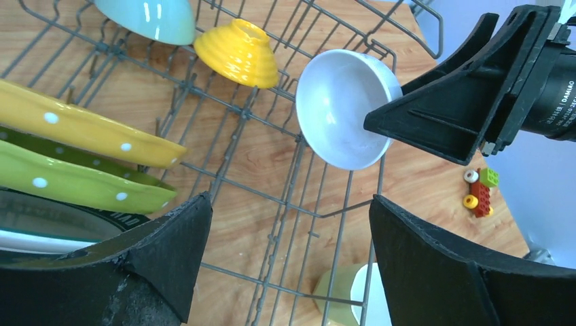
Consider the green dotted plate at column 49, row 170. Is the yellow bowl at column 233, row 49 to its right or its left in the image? Right.
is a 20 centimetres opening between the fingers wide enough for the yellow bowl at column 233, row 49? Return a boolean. True
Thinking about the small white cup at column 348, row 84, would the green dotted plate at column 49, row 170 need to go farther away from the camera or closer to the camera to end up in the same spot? Farther.
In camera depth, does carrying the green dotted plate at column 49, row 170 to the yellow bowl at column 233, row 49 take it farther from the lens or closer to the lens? Farther.
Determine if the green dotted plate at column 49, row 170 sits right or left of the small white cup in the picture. Left.
